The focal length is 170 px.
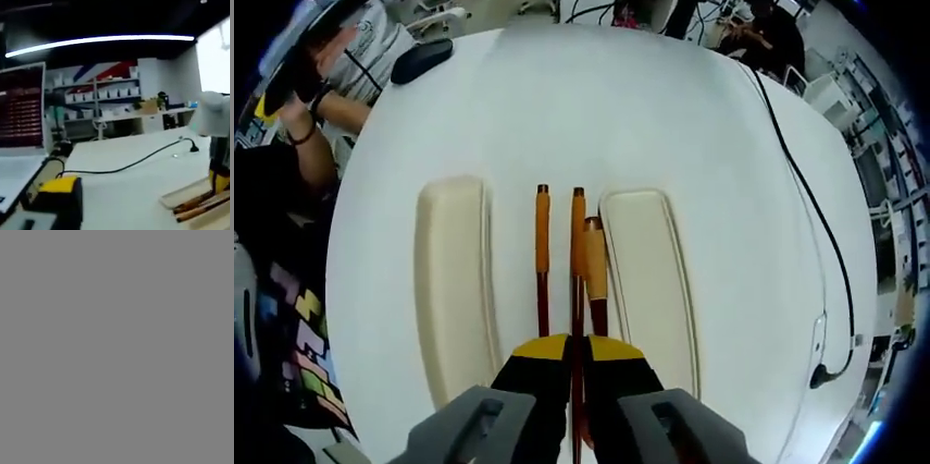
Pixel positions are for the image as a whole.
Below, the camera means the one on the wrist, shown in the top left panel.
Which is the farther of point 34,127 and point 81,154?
point 81,154

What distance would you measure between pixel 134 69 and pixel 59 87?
2.48m

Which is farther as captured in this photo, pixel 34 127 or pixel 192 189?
pixel 34 127

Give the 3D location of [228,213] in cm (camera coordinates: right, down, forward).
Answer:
(18.6, 18.7, 20.9)

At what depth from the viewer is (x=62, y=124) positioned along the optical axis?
4696 millimetres

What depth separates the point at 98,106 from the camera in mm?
5054

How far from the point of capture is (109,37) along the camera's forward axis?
3.63 m

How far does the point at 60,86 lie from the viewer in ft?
16.39

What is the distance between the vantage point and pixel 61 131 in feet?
15.01

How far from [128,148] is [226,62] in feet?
11.06

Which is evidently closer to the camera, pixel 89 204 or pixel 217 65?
pixel 89 204

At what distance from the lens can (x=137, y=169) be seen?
541 mm

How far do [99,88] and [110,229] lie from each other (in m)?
4.97

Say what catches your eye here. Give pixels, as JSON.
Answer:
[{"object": "cutlery case", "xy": [211, 211]}, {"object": "laptop screen", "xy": [5, 107]}]

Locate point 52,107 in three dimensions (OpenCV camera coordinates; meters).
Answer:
(-1.535, -0.168, 3.872)

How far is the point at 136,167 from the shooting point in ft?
1.85

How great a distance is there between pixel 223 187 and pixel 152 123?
8.999 feet

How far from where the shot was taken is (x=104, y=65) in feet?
17.06
